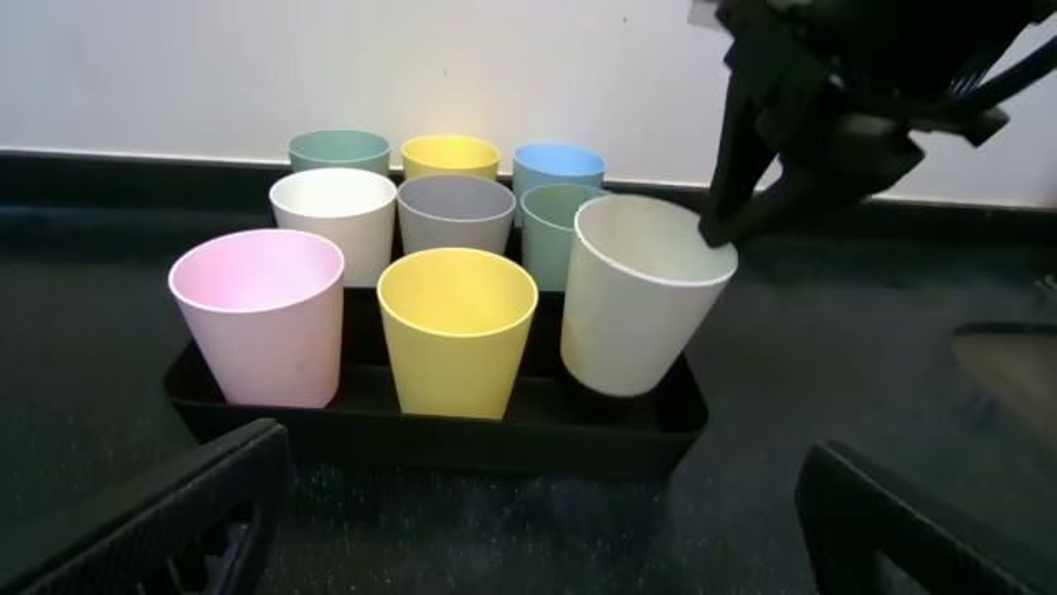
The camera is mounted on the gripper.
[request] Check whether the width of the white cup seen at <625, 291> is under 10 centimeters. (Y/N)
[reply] Y
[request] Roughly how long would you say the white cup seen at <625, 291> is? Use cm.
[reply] 10.2
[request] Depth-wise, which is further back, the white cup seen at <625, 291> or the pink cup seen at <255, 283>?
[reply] pink cup
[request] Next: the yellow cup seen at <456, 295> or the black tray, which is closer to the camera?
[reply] black tray
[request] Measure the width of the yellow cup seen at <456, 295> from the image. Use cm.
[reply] 6.7
